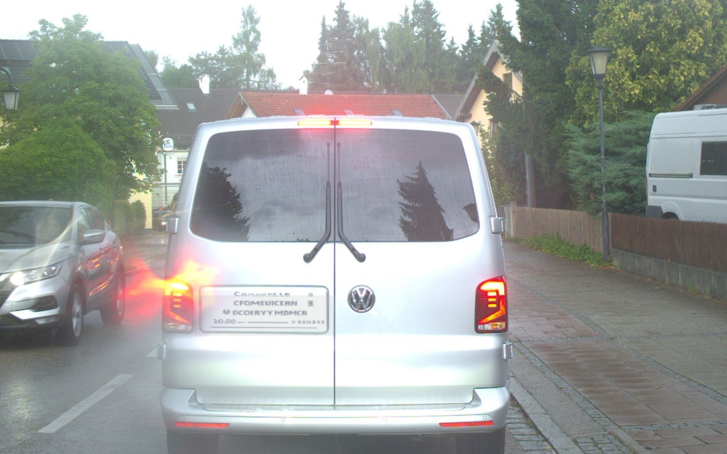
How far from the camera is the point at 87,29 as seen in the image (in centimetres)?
5299

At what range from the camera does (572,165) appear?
30645mm

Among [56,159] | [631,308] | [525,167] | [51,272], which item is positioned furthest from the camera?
[56,159]

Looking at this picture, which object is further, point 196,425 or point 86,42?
point 86,42

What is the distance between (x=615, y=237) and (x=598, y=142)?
2.13 meters

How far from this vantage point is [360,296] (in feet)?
21.5

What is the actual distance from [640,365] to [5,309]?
6494 millimetres

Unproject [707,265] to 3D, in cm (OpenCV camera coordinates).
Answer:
(489, 54, 1878)

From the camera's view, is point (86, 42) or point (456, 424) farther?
point (86, 42)

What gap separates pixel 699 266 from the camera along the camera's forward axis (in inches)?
757

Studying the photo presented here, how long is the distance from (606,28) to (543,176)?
31.3 feet

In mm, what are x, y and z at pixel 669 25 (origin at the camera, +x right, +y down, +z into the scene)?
(6517, -4256, 28128)

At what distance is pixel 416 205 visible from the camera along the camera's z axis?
258 inches

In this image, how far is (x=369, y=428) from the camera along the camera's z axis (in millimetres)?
6462

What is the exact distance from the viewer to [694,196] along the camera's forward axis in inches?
853

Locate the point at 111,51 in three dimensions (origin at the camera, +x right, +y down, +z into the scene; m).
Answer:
(-10.91, -7.58, 57.30)

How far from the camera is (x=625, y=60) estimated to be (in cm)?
2781

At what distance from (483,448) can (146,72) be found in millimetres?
48533

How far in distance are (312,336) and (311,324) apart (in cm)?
7

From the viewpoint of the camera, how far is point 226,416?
6.51m

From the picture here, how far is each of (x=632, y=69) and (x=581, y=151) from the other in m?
2.10

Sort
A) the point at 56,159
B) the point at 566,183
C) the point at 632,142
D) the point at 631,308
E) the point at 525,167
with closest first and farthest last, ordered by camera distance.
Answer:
the point at 631,308
the point at 632,142
the point at 566,183
the point at 525,167
the point at 56,159

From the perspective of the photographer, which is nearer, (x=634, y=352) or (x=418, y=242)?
(x=418, y=242)
